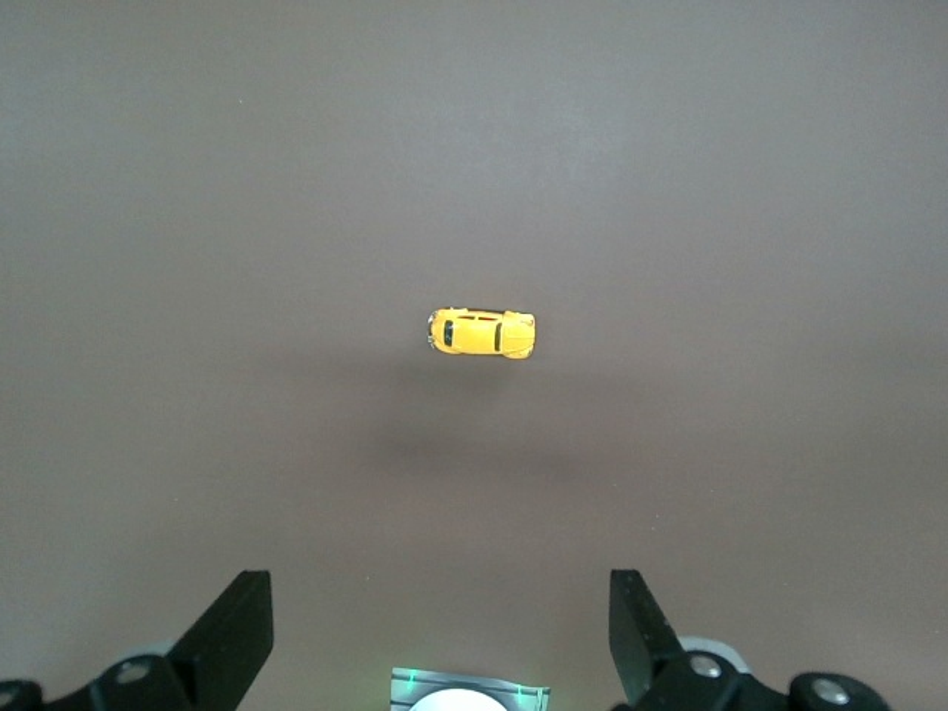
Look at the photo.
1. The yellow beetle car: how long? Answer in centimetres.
10.8 centimeters, roughly.
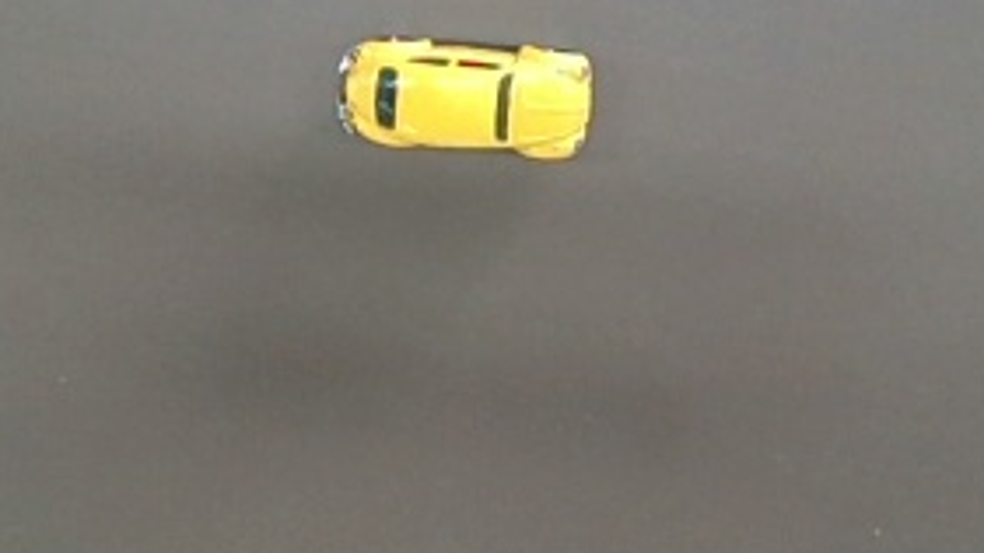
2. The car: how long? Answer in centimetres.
10.7 centimeters, roughly.
